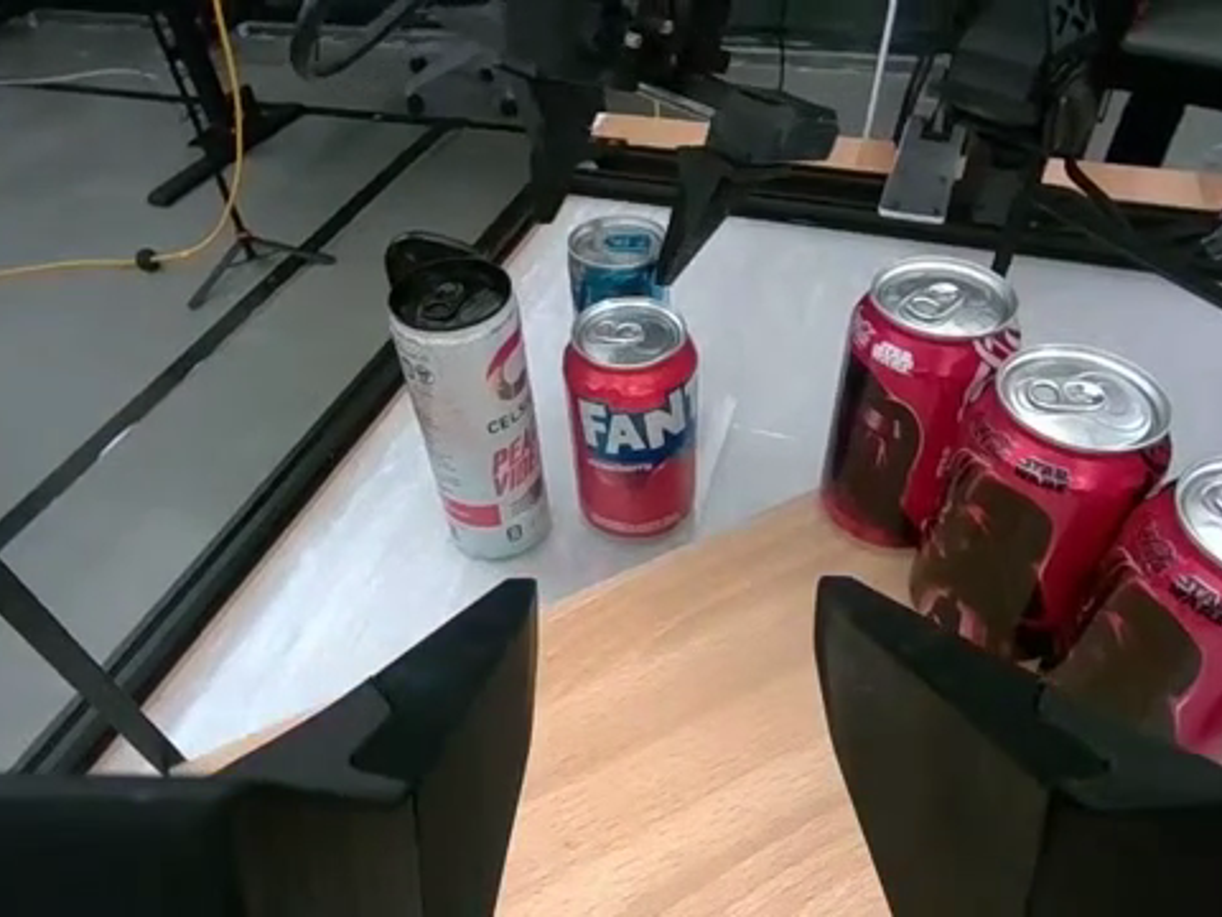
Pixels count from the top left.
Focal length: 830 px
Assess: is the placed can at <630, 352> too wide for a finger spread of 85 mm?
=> no
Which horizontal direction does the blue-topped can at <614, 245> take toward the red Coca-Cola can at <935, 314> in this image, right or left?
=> right
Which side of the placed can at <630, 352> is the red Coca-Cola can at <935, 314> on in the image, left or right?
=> right
